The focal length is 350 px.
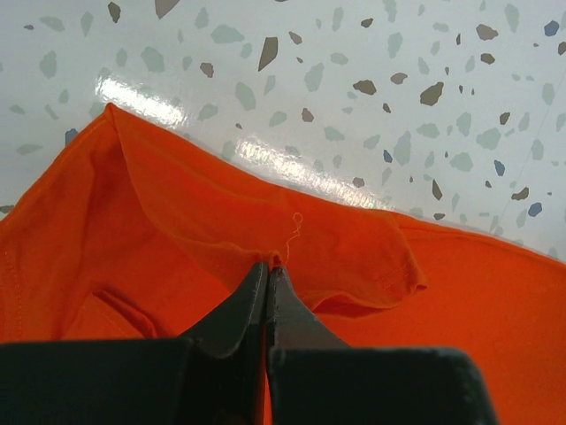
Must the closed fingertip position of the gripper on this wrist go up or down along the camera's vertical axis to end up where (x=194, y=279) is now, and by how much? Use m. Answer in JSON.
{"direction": "down", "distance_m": 0.023}

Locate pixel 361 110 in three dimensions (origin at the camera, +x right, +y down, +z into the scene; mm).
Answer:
(56, -82, 267)

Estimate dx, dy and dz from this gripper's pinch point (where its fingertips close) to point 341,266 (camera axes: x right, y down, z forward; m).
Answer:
(0.047, 0.013, 0.104)

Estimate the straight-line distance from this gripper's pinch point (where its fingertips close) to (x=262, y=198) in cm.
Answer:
9.7

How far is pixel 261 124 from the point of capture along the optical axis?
0.829ft

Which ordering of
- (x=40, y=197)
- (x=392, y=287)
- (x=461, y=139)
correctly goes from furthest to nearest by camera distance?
(x=461, y=139), (x=392, y=287), (x=40, y=197)

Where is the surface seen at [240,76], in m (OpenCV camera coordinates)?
(-0.034, -0.099, 0.246)

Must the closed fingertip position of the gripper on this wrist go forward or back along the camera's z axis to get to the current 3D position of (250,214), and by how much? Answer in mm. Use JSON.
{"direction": "forward", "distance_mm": 81}

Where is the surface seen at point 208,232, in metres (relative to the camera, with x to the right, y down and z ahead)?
(-0.051, 0.011, 0.220)

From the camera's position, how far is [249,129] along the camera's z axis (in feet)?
0.825

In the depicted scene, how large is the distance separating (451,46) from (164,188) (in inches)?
9.82

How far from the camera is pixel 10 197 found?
0.736 feet

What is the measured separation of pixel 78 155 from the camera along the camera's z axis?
22.2 centimetres

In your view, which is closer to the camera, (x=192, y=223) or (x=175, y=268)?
(x=192, y=223)

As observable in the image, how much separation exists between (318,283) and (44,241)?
186mm

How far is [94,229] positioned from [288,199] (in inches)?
5.33

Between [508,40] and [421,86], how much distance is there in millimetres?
90

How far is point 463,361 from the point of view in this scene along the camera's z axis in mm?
34

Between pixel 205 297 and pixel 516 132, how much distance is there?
298 millimetres

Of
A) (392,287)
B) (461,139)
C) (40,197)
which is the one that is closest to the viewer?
(40,197)

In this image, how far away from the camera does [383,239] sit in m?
0.263

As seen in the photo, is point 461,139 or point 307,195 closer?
point 307,195

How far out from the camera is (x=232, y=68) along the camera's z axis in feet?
0.800

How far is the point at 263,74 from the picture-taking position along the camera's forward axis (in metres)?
0.249

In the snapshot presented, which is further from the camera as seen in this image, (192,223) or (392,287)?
(392,287)

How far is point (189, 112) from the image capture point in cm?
24.1

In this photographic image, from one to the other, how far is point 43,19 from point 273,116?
0.158 metres
